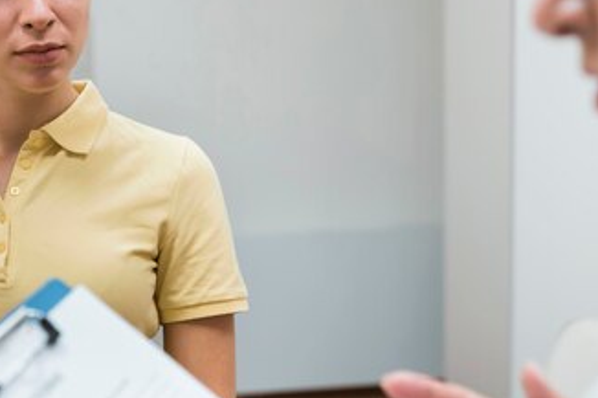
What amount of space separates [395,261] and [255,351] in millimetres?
658

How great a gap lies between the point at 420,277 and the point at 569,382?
2254 millimetres

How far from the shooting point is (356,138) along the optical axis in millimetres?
4755

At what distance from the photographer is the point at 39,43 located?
4.64ft

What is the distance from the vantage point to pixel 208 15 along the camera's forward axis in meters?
4.56

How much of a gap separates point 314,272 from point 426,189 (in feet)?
1.80

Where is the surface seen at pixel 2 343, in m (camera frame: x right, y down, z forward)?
(-0.23, 0.11, 0.94)

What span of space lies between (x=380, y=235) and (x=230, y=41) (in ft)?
3.18

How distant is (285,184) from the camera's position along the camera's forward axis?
4717 millimetres

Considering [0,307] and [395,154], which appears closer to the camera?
[0,307]

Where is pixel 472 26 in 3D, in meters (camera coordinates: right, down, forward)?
(0.55, -0.55, 3.97)

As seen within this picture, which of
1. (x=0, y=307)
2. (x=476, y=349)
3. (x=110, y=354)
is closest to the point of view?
(x=110, y=354)

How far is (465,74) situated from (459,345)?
927mm

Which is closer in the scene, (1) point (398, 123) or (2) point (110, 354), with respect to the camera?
(2) point (110, 354)

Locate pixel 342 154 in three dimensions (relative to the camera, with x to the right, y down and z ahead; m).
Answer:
(0.17, -0.17, 4.75)

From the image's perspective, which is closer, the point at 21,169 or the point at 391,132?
the point at 21,169

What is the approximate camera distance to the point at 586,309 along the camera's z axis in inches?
124

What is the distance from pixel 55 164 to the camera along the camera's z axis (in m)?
1.43

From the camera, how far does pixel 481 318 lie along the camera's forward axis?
13.1 ft

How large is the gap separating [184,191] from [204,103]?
3165 millimetres

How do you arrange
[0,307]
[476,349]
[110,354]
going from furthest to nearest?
[476,349]
[0,307]
[110,354]

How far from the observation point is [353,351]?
485 cm

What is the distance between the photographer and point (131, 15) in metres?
4.50
